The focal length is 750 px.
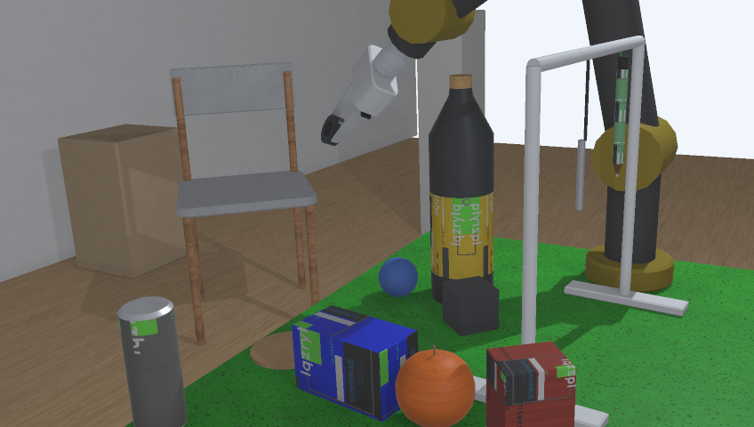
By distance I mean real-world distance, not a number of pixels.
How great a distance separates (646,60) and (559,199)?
2.970 meters

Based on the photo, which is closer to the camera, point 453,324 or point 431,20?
point 453,324

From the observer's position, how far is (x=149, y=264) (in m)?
3.095

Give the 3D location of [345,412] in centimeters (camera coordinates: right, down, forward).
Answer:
(-3.3, 20.8, 78.1)

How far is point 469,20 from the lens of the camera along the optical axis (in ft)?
3.729

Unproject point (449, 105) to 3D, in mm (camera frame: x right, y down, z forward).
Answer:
(95, -142, 984)

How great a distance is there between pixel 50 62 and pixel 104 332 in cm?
126.6

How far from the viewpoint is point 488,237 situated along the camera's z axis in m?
1.019

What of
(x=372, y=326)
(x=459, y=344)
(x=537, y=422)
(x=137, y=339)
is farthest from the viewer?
(x=459, y=344)

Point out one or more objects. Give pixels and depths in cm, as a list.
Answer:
- can [153, 362]: 72.2 cm
- box [352, 359]: 76.5 cm

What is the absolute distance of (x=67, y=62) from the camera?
319.6cm

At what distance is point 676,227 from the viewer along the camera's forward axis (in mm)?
3402

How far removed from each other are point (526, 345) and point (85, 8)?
320.9cm

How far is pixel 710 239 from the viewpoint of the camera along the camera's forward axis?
321.9 cm

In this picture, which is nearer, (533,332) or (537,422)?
(537,422)

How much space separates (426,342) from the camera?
0.929 metres

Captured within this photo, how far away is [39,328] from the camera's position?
2.596m

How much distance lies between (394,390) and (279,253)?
2.542m
